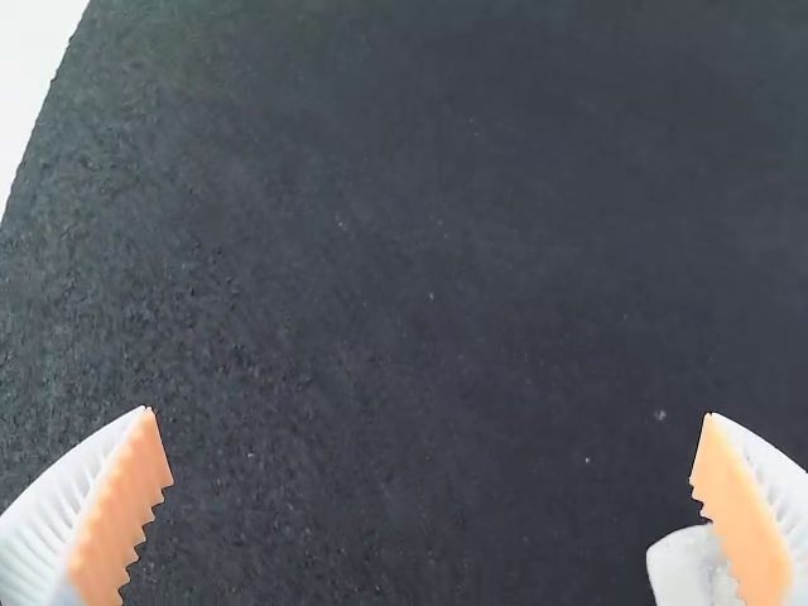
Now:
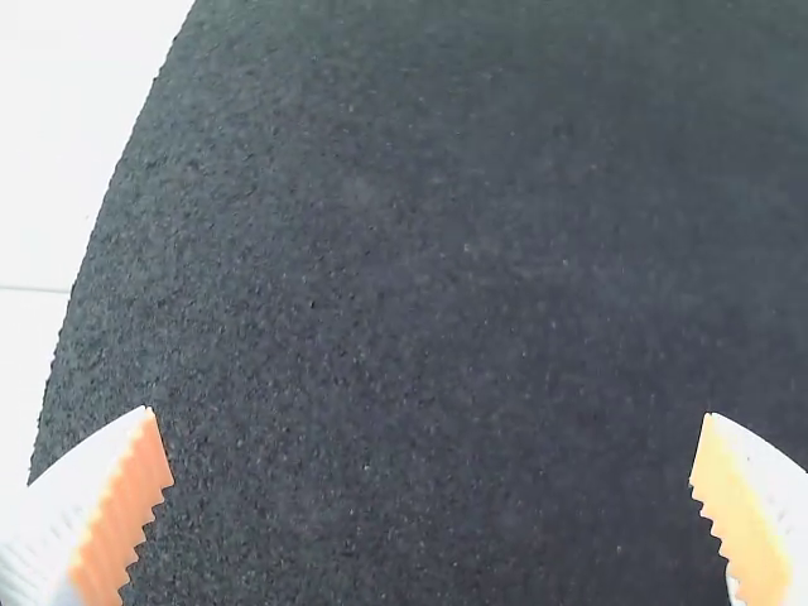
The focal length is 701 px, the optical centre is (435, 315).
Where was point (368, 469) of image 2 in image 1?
[251, 456]
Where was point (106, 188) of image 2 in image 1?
[4, 192]
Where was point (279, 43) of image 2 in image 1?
[166, 32]
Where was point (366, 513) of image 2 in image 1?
[253, 501]
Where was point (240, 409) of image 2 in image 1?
[129, 402]
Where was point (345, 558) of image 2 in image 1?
[235, 548]
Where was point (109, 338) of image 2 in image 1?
[13, 340]
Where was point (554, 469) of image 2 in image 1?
[439, 448]
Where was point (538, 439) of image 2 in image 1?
[421, 419]
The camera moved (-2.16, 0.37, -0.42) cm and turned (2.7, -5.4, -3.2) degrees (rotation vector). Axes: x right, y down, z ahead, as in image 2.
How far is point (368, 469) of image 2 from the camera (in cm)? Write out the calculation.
In image 1: (251, 456)
Lens distortion: too large to triangulate
Estimated depth ≈ 23.7 cm
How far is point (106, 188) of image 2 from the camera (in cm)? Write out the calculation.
In image 1: (4, 192)
Lens distortion: too large to triangulate
Estimated depth ≈ 29.3 cm
